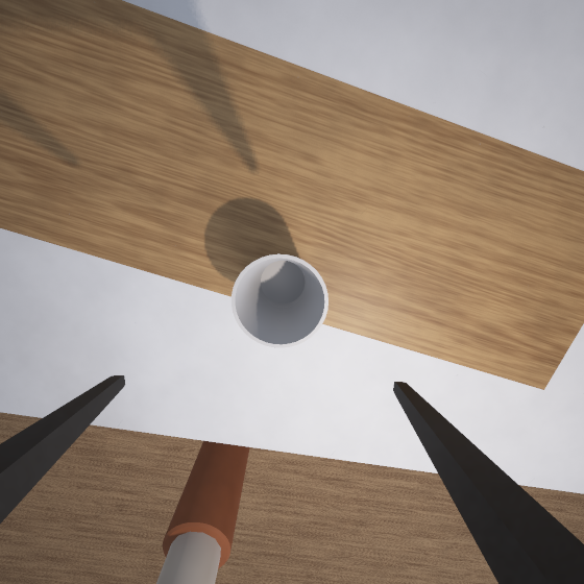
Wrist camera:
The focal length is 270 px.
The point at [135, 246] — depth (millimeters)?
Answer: About 285 mm.
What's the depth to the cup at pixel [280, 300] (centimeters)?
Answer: About 29.5 cm.
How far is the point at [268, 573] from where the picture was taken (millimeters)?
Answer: About 1250 mm.
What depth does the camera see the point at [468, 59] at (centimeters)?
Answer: About 24.8 cm.
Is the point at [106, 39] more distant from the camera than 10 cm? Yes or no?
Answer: Yes.
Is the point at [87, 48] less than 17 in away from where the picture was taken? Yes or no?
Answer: Yes.
